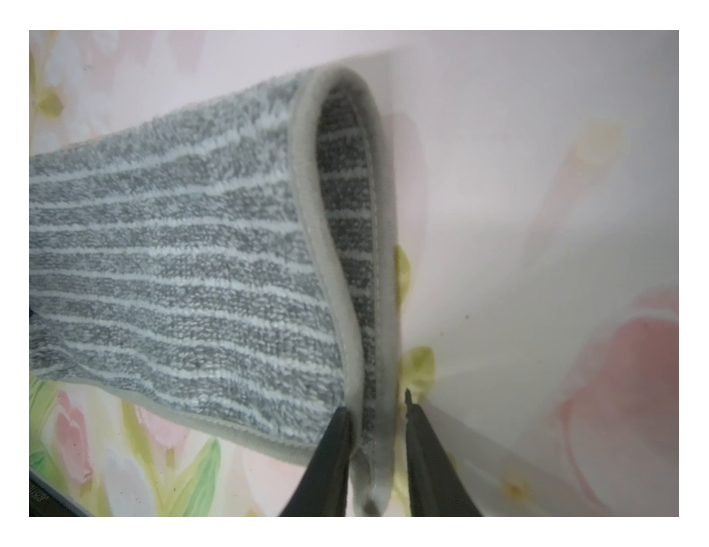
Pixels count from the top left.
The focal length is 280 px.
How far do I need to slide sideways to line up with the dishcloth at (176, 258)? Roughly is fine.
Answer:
left 8 centimeters
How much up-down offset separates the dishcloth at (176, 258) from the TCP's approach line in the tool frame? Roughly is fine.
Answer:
up 4 centimeters
